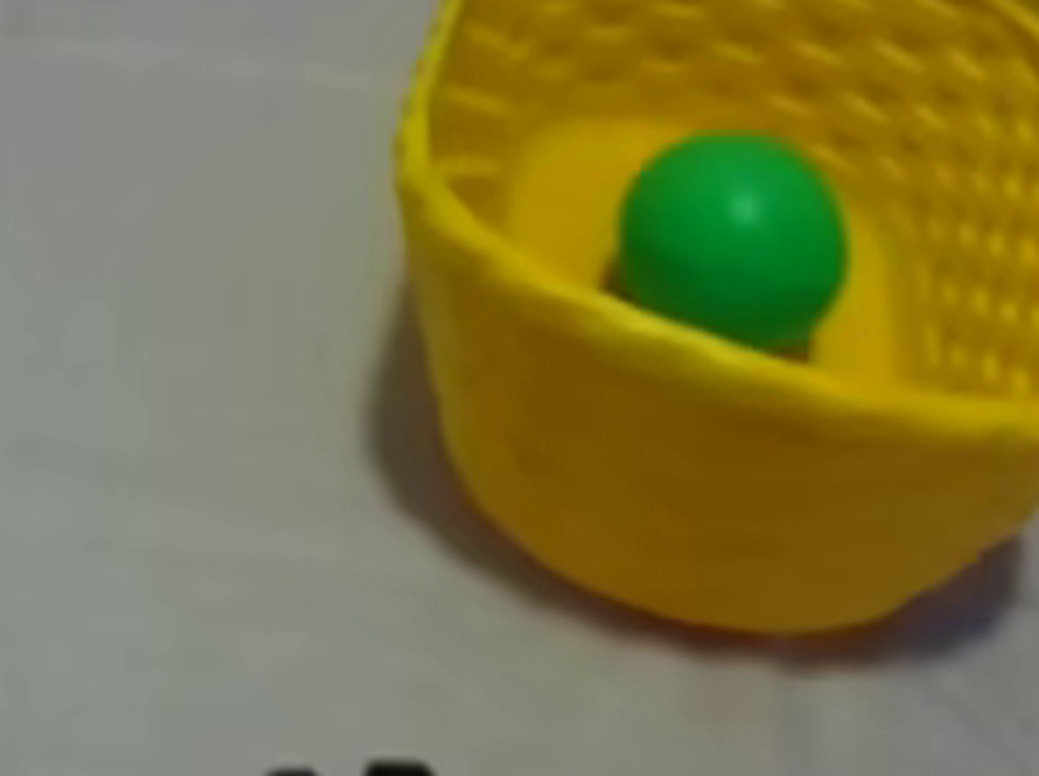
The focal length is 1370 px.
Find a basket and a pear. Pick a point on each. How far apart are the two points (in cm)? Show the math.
Basket: at (725, 484), depth ≈ 26.1 cm
Pear: at (725, 239), depth ≈ 30.6 cm
Gap across the image ≈ 5.9 cm
Depth gap = 30.6 - 26.1 = 4.5 cm
Distance = sqrt(gap across the image^2 + depth gap^2) = sqrt(5.9^2 + 4.5^2) = 7.4 cm
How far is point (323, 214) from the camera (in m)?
0.386
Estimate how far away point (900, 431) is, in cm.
23.7
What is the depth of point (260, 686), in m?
0.297
